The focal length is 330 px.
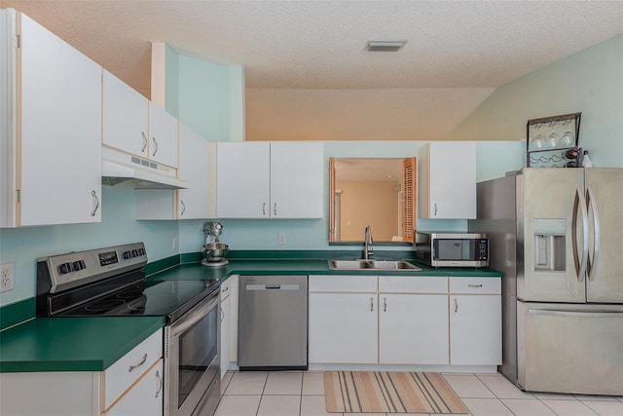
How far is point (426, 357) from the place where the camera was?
270cm

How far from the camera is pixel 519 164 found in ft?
10.8

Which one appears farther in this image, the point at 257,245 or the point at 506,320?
the point at 257,245

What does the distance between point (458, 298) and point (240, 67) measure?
113 inches

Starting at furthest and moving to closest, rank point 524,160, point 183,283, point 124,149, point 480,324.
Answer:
point 524,160 → point 480,324 → point 183,283 → point 124,149

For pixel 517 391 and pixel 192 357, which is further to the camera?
pixel 517 391

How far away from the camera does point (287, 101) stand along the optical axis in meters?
4.23

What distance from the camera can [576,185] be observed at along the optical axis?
2406 mm

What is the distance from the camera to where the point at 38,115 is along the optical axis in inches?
47.1

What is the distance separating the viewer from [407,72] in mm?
3223

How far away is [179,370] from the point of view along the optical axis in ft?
5.35

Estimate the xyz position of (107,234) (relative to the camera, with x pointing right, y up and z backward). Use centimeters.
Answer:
(-131, -17, -210)

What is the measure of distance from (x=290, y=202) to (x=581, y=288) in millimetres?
2368

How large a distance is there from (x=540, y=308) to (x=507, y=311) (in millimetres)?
251

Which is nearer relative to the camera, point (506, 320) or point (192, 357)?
point (192, 357)

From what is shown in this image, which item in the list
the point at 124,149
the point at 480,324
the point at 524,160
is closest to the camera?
the point at 124,149

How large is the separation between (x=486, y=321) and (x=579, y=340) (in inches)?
23.9

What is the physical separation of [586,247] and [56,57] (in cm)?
330

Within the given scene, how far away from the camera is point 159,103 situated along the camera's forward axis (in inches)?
109

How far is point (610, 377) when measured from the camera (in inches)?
94.0

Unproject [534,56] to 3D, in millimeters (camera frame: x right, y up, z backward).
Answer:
(2003, 1353, -2924)

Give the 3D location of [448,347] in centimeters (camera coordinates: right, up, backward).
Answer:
(113, -115, -270)

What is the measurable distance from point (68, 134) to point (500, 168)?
351cm
